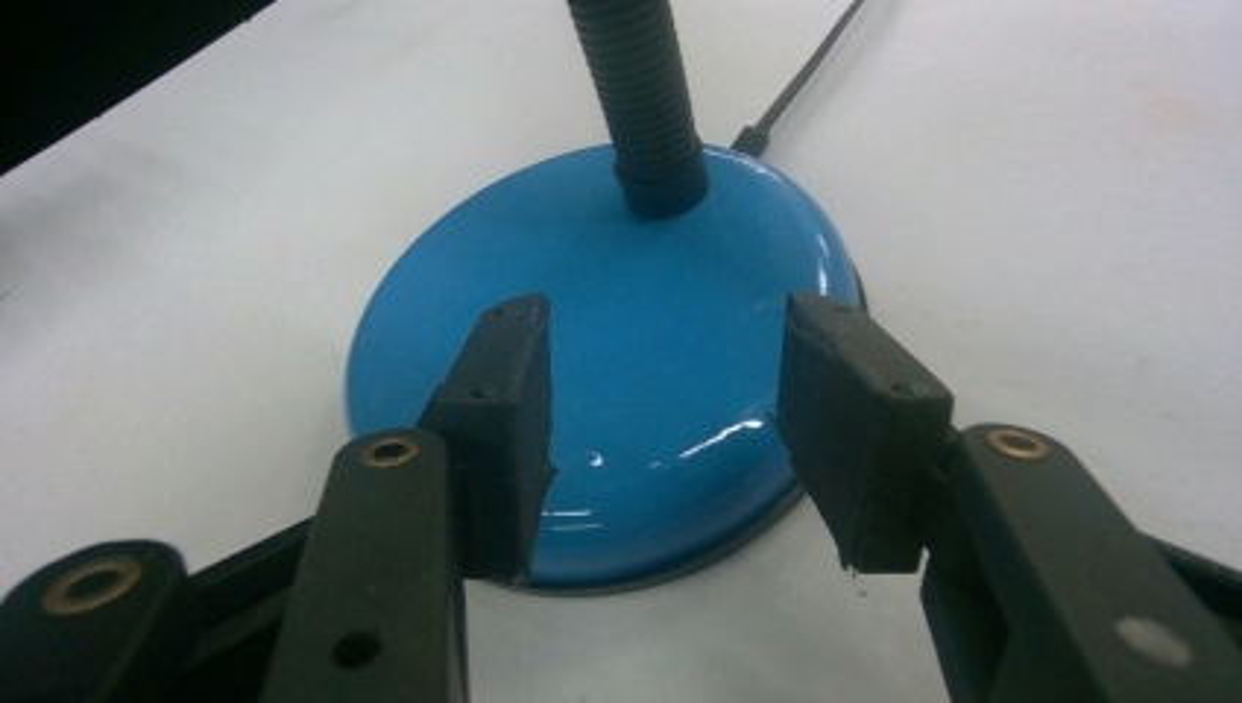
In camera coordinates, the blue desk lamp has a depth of 0.162 m.
